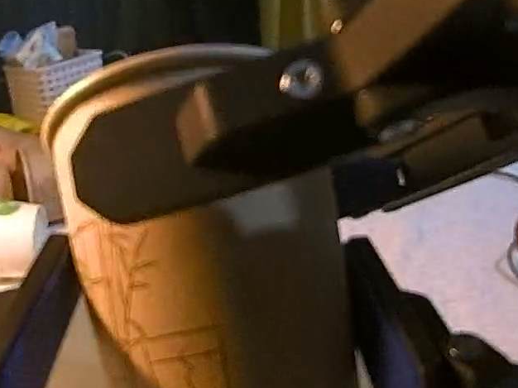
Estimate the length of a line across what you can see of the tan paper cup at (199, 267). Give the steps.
Physical size ≈ 5.1 cm
Opposite edges: (87, 297), (337, 232)
Size in the image = √((337 − 87)² + (297 − 232)²) = 258 px
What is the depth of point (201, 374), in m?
0.079
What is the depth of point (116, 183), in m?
0.079
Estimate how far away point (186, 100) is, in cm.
7.5
